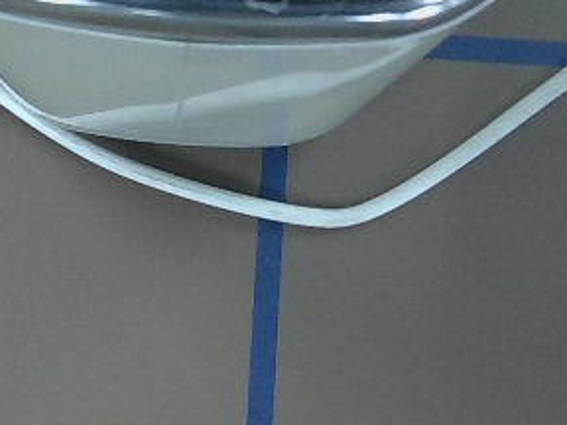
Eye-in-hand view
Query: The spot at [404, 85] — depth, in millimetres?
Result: 376 mm
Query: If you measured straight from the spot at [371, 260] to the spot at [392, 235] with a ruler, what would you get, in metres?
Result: 0.013 m
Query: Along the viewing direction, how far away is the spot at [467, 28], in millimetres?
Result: 382 mm
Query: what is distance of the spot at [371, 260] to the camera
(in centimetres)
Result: 37.1 cm
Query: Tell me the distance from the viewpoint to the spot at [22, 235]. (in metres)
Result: 0.355 m
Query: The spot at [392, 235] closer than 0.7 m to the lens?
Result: yes
